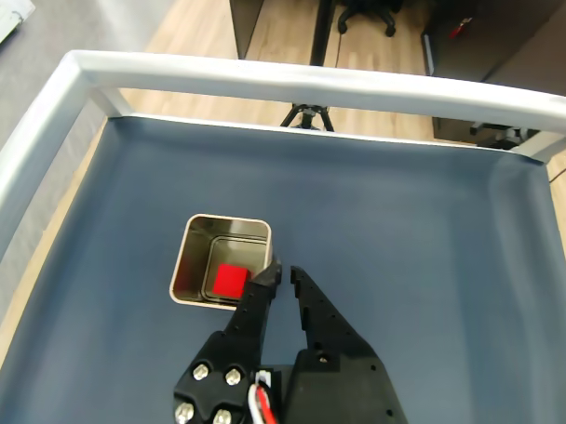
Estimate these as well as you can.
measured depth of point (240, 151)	32 cm
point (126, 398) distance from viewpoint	21 cm
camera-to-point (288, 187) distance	31 cm
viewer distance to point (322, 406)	7 cm
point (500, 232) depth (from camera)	29 cm
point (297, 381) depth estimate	7 cm
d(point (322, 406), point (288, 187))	26 cm
